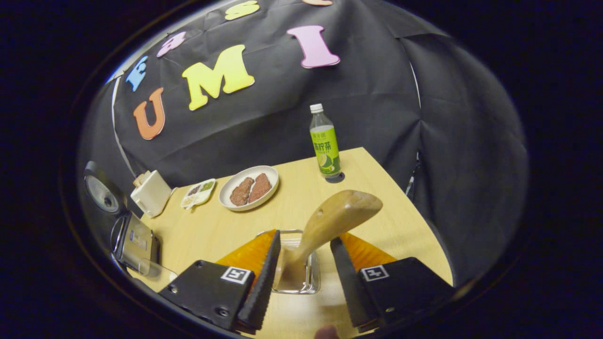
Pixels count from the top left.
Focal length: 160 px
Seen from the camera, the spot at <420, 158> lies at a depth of 64cm.
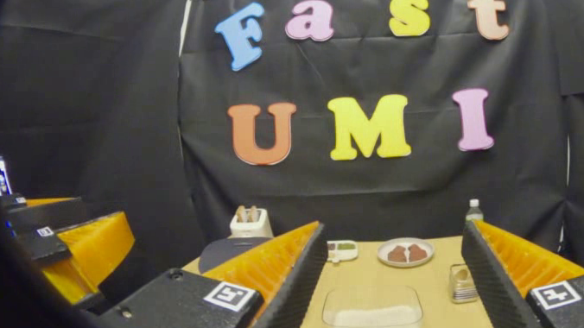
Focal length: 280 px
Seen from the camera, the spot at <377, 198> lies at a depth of 115cm.
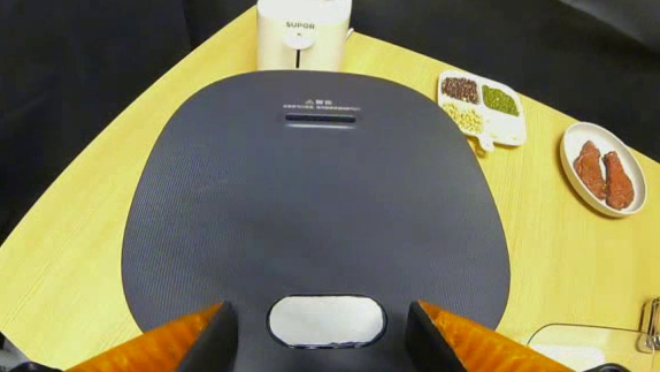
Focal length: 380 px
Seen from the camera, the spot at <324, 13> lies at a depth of 38cm.
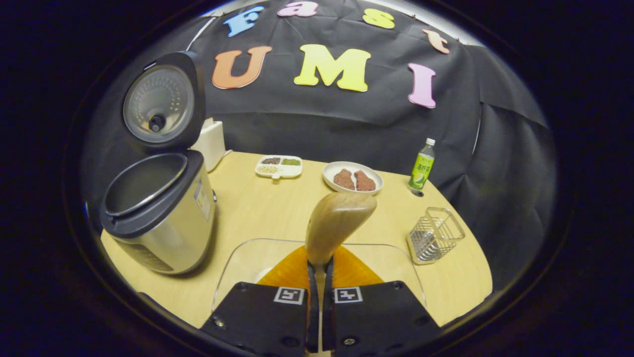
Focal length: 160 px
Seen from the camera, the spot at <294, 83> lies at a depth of 59cm.
